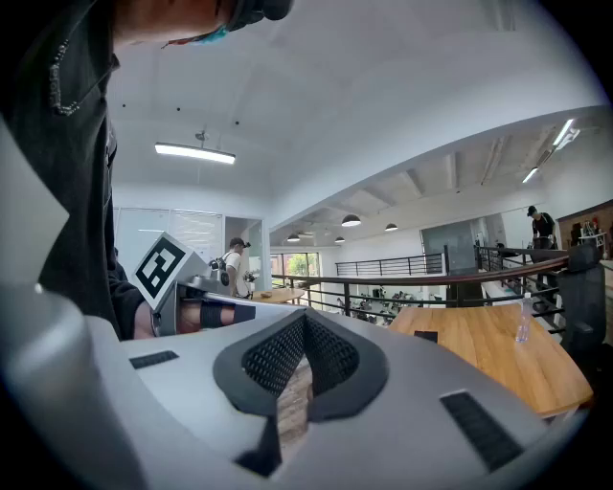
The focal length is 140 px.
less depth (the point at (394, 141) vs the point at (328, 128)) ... the point at (394, 141)
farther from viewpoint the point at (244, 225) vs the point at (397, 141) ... the point at (244, 225)
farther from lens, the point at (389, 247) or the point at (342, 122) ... the point at (389, 247)
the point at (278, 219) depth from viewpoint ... 3.06 m
